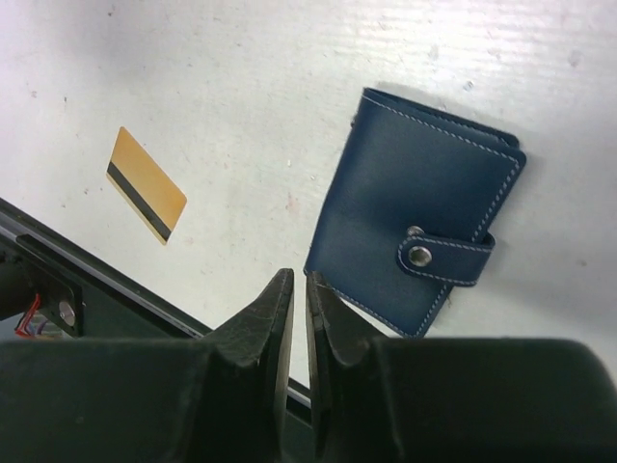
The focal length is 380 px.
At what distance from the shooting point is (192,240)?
0.28 meters

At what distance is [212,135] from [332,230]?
109 mm

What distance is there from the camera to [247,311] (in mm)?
99

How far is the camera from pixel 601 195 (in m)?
0.15

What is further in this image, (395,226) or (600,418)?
(395,226)

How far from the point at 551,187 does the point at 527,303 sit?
0.176 ft

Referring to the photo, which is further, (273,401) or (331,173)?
(331,173)

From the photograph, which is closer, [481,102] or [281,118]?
[481,102]

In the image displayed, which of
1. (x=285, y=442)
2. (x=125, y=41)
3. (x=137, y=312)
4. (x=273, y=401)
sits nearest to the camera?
(x=273, y=401)

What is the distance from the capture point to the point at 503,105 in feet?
0.52

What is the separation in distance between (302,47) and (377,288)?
13.1cm

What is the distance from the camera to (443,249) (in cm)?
16.2

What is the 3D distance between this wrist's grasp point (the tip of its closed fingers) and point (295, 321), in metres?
0.11

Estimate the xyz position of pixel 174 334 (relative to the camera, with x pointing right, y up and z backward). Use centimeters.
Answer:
(-11.5, -9.1, -33.0)

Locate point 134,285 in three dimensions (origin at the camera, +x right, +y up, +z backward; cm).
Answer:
(-15.9, -5.1, -34.8)

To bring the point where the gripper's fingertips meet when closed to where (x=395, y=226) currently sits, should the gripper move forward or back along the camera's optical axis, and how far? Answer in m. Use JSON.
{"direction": "forward", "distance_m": 0.029}

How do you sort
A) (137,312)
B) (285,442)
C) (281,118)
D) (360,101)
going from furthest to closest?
(137,312), (285,442), (281,118), (360,101)

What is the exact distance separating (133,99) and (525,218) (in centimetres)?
26.7

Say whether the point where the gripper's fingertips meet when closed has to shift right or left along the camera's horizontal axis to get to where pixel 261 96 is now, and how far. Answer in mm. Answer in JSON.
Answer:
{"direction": "left", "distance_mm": 23}

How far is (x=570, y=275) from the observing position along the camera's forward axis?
0.526 ft

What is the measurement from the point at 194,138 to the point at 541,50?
201 millimetres

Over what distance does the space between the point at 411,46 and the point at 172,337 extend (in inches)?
11.50

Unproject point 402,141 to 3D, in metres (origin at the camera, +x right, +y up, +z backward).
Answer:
(0.042, 0.039, -0.166)

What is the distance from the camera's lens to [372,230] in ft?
0.61

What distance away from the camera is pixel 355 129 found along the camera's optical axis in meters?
0.18

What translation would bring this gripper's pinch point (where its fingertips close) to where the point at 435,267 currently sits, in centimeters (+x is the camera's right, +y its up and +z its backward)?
(5.9, 0.2, -1.6)

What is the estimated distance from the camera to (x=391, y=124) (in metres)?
0.17
